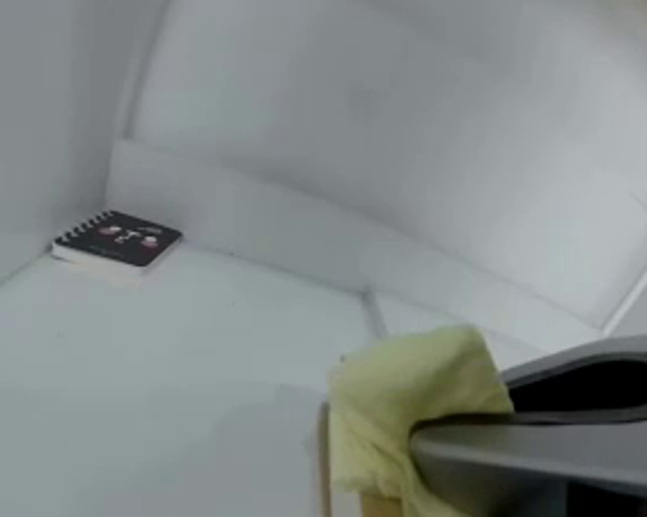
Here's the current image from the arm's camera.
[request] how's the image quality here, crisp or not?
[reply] soft and a bit blurry
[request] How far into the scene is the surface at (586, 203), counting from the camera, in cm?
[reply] 39.0
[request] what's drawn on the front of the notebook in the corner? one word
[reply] face
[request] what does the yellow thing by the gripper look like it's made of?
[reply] It looks like soft fabric.
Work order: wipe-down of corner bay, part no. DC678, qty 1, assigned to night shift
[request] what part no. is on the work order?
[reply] The part number is DC678.
